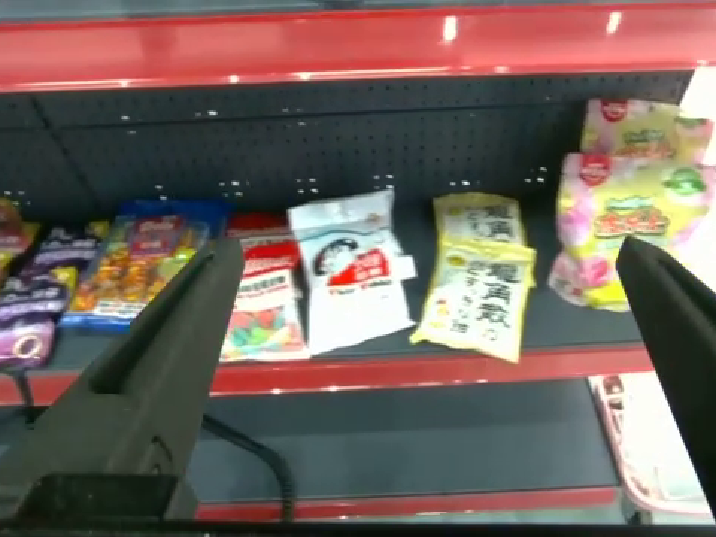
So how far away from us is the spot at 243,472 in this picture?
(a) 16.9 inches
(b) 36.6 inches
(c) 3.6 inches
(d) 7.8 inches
b

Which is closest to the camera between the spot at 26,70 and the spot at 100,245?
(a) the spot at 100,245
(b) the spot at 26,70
b

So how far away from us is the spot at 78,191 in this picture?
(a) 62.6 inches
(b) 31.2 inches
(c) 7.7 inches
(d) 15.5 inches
b

